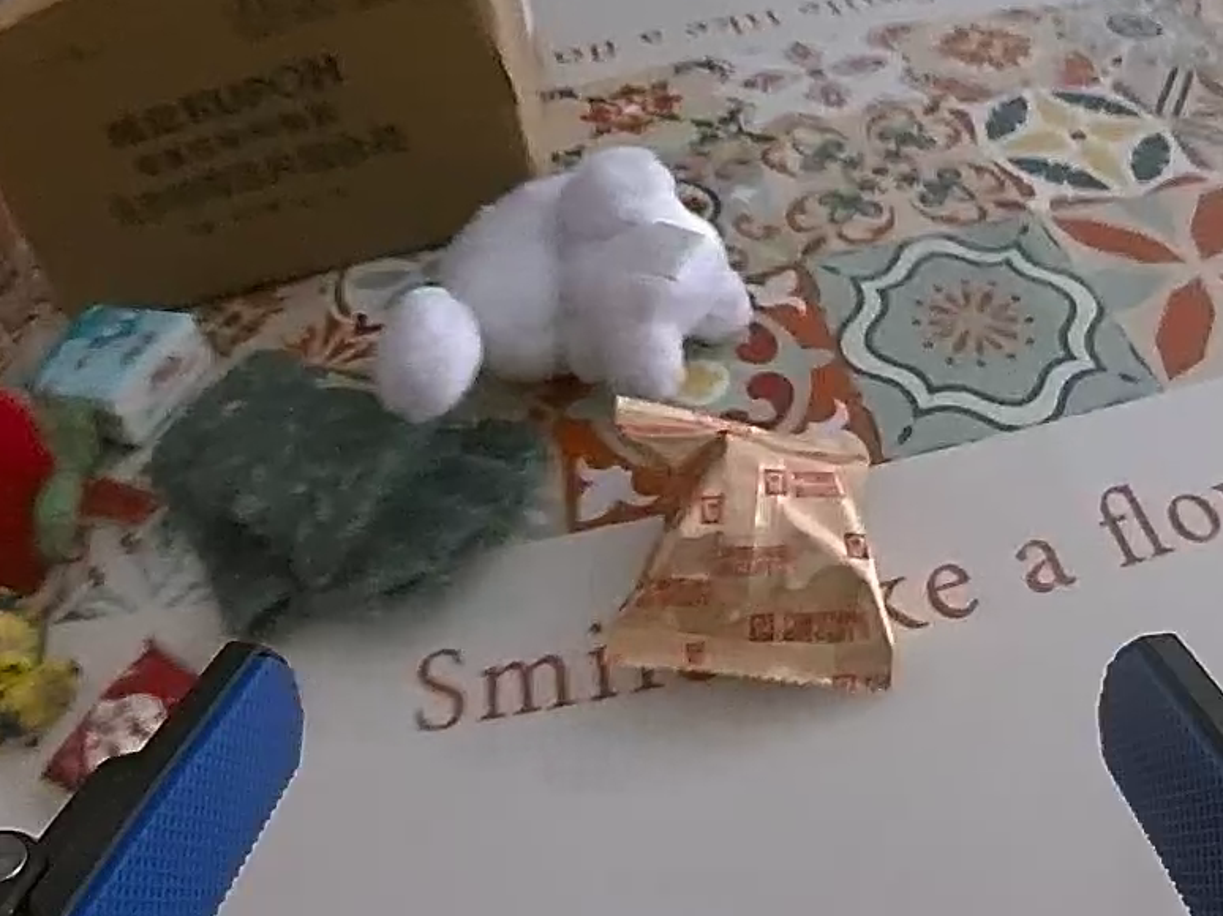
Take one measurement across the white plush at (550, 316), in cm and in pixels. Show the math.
True size ≈ 10.2 cm
Endpoints: (389, 406), (711, 228)
Size in pixels = √((711 − 389)² + (406 − 228)²) = 368 px
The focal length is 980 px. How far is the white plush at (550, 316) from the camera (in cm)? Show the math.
Depth = focal length × true size / size in pixels = 980 × 10.2 / 368 = 27.2 cm
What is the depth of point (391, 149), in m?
0.352
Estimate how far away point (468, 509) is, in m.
0.261
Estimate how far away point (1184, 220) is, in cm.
33.4
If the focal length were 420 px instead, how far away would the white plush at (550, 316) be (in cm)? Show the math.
Depth = focal length × true size / size in pixels = 420 × 10.2 / 368 = 11.6 cm
